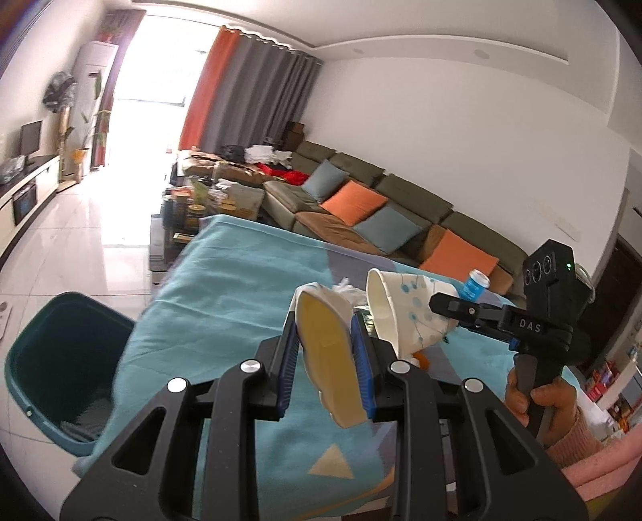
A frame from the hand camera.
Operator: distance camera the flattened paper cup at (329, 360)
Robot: 0.11 m
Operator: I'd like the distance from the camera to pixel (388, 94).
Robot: 2.32 m
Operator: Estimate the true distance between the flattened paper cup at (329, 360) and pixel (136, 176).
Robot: 3.38 m
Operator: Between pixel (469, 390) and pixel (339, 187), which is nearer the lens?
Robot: Pixel (469, 390)
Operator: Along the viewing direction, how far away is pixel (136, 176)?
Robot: 2.29 m
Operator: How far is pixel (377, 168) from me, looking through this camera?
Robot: 2.25 m
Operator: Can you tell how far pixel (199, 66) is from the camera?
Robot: 2.32 m
